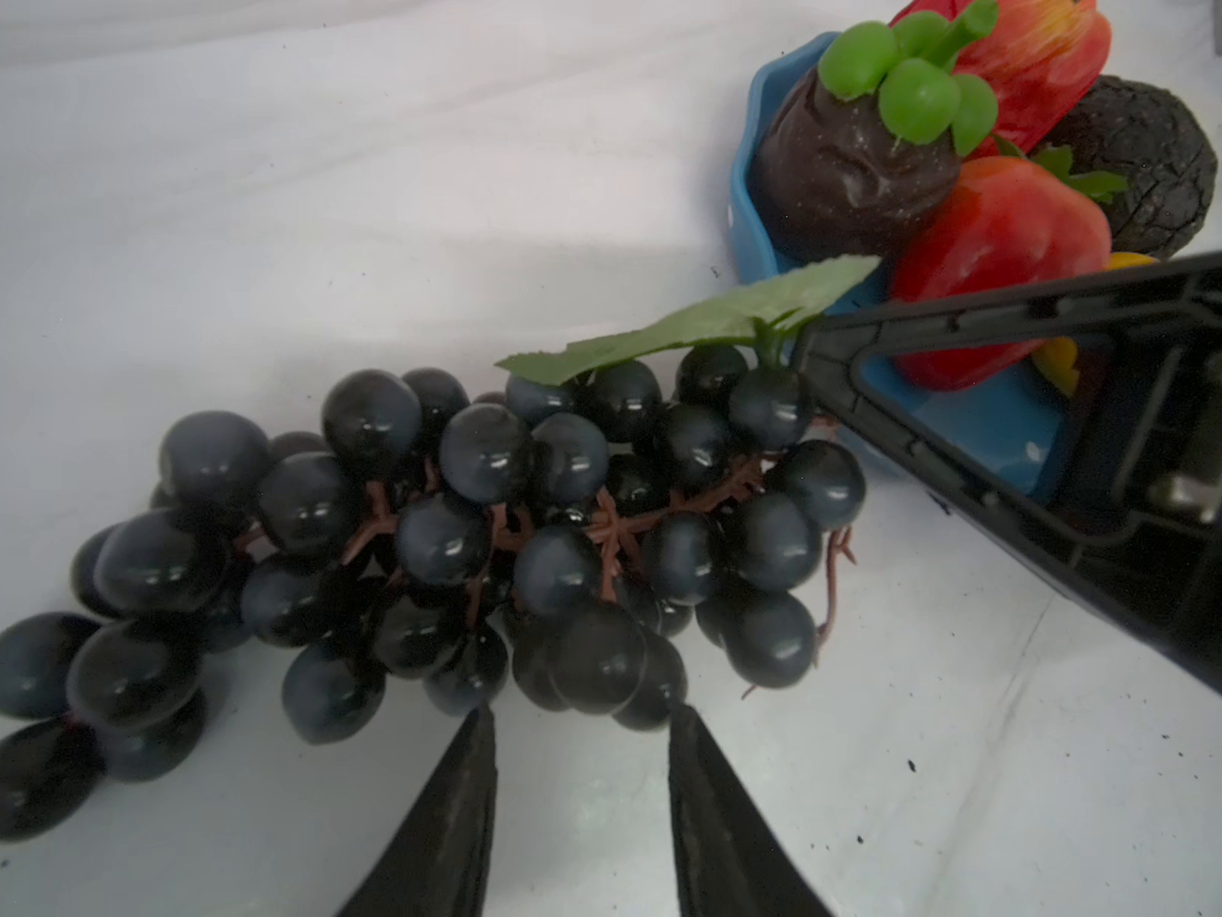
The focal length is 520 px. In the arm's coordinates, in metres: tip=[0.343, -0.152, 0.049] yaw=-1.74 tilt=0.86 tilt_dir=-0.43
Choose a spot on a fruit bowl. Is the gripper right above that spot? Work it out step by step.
Fruit bowl: at (754, 231)
Where the gripper would land: (542, 714)
Gap right in the image ~ 0.060 m
Gap up in the image ~ 0.132 m
Image right, in the arm's axes = (cos(yaw), sin(yaw)) = (cos(-1.74), sin(-1.74)) = (-0.168, -0.986)
Image up, in the arm's axes = (-sin(yaw), cos(yaw)) = (0.986, -0.168)
Move = gap right * image right + gap up * image up = 0.060 * (-0.168, -0.986) + 0.132 * (0.986, -0.168) = (0.120, -0.081) m
Target = tip + move = (0.343, -0.152) + (0.120, -0.081) = (0.463, -0.233) m
Length of the move = sqrt(0.120**2 + (-0.081)**2) = 0.145 m
Lined up (within 0.02 m)? 0.145 >= 0.02, so no
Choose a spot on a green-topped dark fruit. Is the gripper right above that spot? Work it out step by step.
Green-topped dark fruit: at (859, 176)
Where the gripper would land: (542, 714)
Gap right in the image ~ 0.078 m
Gap up in the image ~ 0.133 m
Image right, in the arm's axes = (cos(yaw), sin(yaw)) = (cos(-1.74), sin(-1.74)) = (-0.168, -0.986)
Image up, in the arm's axes = (-sin(yaw), cos(yaw)) = (0.986, -0.168)
Move = gap right * image right + gap up * image up = 0.078 * (-0.168, -0.986) + 0.133 * (0.986, -0.168) = (0.118, -0.099) m
Target = tip + move = (0.343, -0.152) + (0.118, -0.099) = (0.461, -0.251) m
Length of the move = sqrt(0.118**2 + (-0.099)**2) = 0.154 m
Lined up (within 0.02 m)? 0.154 >= 0.02, so no
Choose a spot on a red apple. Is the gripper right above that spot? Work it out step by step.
Red apple: at (1034, 56)
Where the gripper would land: (542, 714)
Gap right in the image ~ 0.135 m
Gap up in the image ~ 0.175 m
Image right, in the arm's axes = (cos(yaw), sin(yaw)) = (cos(-1.74), sin(-1.74)) = (-0.168, -0.986)
Image up, in the arm's axes = (-sin(yaw), cos(yaw)) = (0.986, -0.168)
Move = gap right * image right + gap up * image up = 0.135 * (-0.168, -0.986) + 0.175 * (0.986, -0.168) = (0.150, -0.163) m
Target = tip + move = (0.343, -0.152) + (0.150, -0.163) = (0.493, -0.315) m
Length of the move = sqrt(0.150**2 + (-0.163)**2) = 0.222 m
Lined up (within 0.02 m)? 0.222 >= 0.02, so no
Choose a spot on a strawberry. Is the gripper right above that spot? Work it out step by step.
Strawberry: at (1003, 238)
Where the gripper would land: (542, 714)
Gap right in the image ~ 0.123 m
Gap up in the image ~ 0.121 m
Image right, in the arm's axes = (cos(yaw), sin(yaw)) = (cos(-1.74), sin(-1.74)) = (-0.168, -0.986)
Image up, in the arm's axes = (-sin(yaw), cos(yaw)) = (0.986, -0.168)
Move = gap right * image right + gap up * image up = 0.123 * (-0.168, -0.986) + 0.121 * (0.986, -0.168) = (0.099, -0.142) m
Target = tip + move = (0.343, -0.152) + (0.099, -0.142) = (0.442, -0.294) m
Length of the move = sqrt(0.099**2 + (-0.142)**2) = 0.173 m
Lined up (within 0.02 m)? 0.173 >= 0.02, so no
